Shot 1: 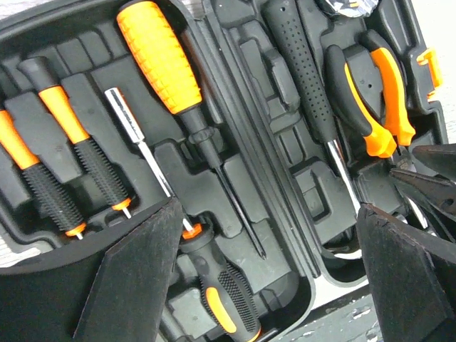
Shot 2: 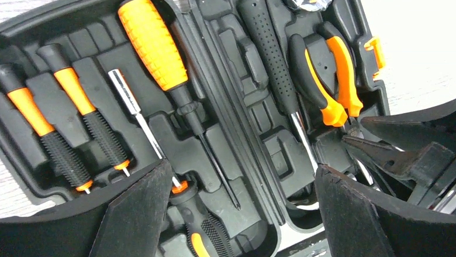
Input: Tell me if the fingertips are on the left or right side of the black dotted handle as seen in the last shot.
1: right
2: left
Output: 1
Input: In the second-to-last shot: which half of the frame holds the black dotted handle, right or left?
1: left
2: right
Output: 1
